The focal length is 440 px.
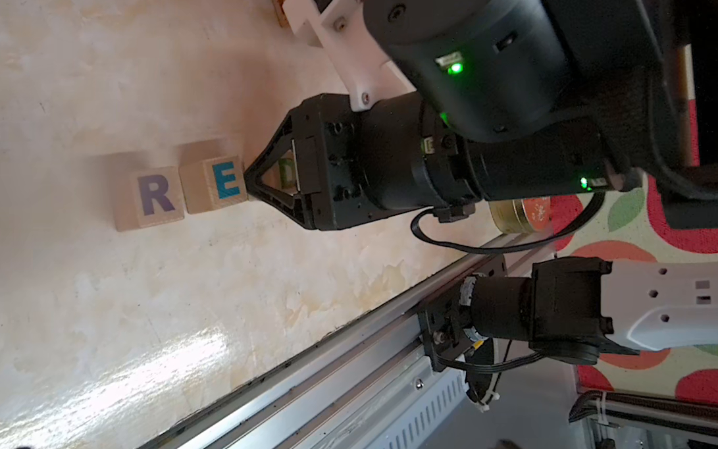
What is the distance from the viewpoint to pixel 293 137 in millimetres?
249

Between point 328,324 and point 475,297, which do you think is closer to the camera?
point 328,324

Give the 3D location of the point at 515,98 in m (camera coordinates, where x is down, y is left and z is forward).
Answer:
(-0.038, -0.048, 0.157)

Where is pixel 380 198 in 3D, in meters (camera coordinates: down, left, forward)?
(-0.014, -0.009, 0.250)

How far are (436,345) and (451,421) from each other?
87 mm

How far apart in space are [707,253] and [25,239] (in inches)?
31.10

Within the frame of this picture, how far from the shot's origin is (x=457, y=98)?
154mm

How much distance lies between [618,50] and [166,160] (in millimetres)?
222

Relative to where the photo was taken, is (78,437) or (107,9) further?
(107,9)

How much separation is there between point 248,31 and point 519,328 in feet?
1.242

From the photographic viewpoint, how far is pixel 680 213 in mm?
175

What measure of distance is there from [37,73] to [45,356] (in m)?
0.139

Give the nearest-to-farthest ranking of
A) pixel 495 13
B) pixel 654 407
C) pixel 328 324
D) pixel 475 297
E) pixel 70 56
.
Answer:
pixel 495 13 → pixel 70 56 → pixel 328 324 → pixel 475 297 → pixel 654 407

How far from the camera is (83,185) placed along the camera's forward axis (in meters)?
0.215

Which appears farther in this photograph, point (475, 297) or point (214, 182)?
point (475, 297)

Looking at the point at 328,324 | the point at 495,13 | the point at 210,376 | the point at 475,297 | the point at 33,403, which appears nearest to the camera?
the point at 495,13

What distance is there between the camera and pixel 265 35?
0.332 meters

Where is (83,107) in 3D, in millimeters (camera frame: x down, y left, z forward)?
(-61, 153, 218)

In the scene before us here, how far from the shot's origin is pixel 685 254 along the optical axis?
2.336ft

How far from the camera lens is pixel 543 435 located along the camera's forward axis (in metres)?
0.694

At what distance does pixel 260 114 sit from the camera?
1.055 ft

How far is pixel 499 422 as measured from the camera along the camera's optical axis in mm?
591

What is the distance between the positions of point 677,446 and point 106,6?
1386 mm
